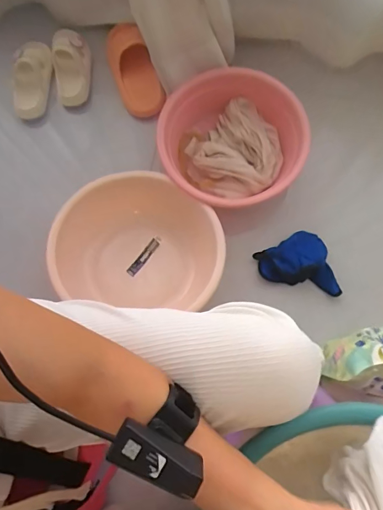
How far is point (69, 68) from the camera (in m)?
0.865
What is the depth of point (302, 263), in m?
0.781
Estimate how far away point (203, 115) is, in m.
0.779
